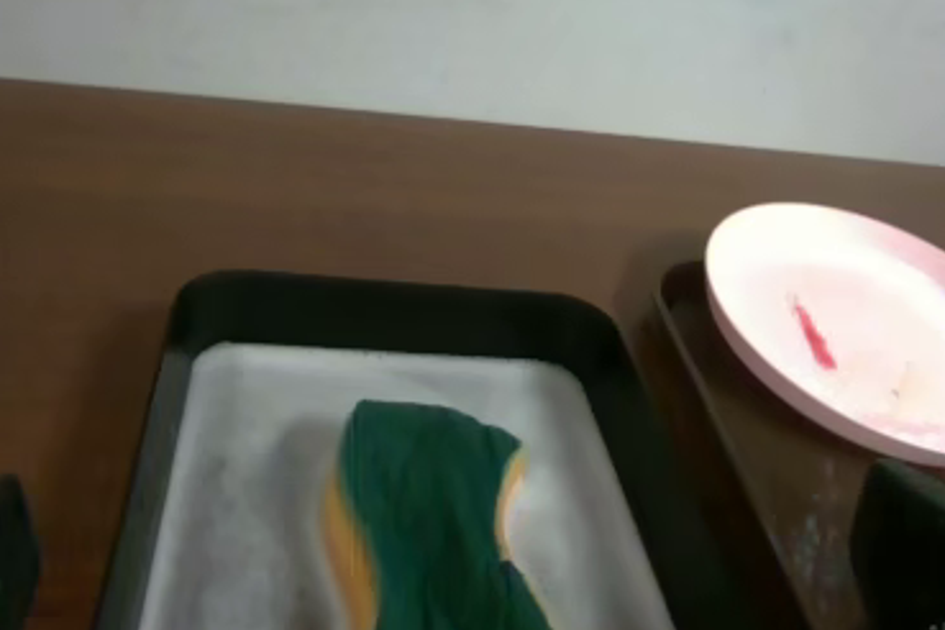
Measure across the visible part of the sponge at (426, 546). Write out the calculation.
Actual span ≈ 5.4 cm
Opposite edges: (332, 566), (500, 531)
Apparent span = √((500 − 332)² + (566 − 531)²) = 172 px
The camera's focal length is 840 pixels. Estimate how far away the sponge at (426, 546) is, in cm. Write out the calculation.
Depth = focal length × actual span ÷ apparent span = 840 × 5.4 ÷ 172 = 26.4 cm
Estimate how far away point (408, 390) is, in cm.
36.0
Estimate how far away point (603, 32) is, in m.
0.64
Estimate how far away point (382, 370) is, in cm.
36.8
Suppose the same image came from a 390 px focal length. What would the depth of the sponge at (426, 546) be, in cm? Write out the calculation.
Depth = focal length × actual span ÷ apparent span = 390 × 5.4 ÷ 172 = 12.2 cm
